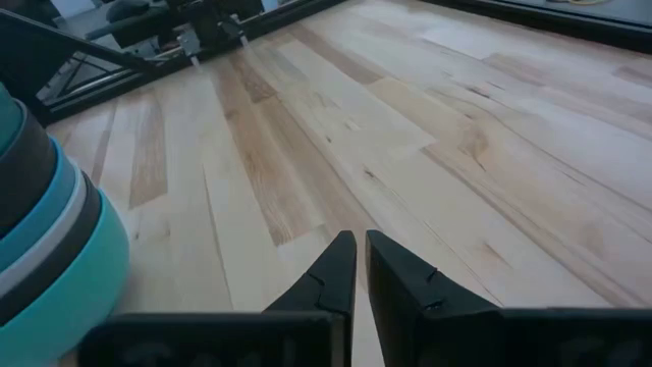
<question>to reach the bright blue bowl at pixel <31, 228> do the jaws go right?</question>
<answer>No.</answer>
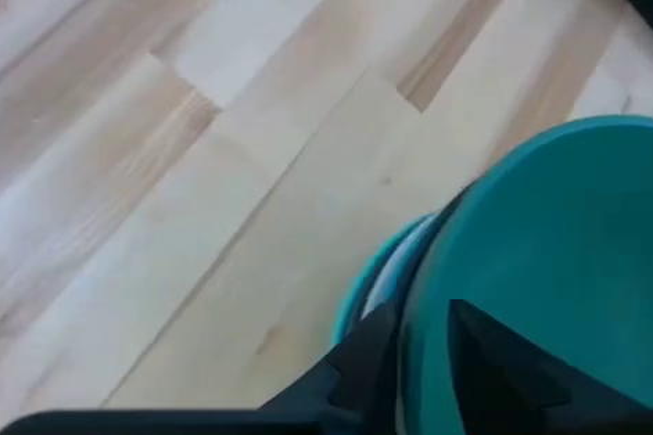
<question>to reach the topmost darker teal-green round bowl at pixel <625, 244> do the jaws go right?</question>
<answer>Yes.</answer>
